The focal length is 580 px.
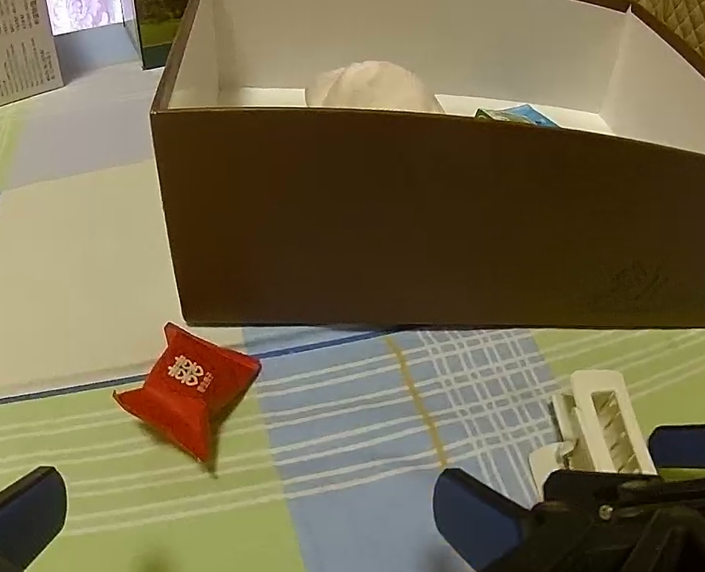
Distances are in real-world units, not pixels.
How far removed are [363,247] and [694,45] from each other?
82.7cm

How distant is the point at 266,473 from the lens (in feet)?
0.738

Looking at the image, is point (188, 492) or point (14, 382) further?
point (14, 382)

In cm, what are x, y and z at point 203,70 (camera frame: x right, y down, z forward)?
(-8.6, -13.3, 32.6)

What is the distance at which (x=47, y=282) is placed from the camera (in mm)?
280

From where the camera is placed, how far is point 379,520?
0.707ft

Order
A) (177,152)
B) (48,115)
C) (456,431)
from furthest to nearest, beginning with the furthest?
(48,115) → (456,431) → (177,152)

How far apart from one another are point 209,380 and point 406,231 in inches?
4.03

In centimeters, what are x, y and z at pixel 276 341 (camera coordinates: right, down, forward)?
(-3.6, 2.6, 27.2)

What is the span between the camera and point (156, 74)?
0.447 metres

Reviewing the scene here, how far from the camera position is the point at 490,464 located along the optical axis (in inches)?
9.39

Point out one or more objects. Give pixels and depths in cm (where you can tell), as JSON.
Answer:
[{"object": "green-blue carton", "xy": [516, 115]}, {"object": "red candy packet", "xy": [189, 390], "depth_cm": 22.2}, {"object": "clip", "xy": [598, 422], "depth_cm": 22.7}, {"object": "brown box", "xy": [421, 228], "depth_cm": 23.6}]

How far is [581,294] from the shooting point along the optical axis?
276 millimetres

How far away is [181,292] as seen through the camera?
254mm

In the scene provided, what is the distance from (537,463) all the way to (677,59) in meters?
0.311

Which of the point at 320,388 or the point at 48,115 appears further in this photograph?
the point at 48,115

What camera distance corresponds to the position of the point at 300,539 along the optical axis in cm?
20.7

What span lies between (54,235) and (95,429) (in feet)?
0.453
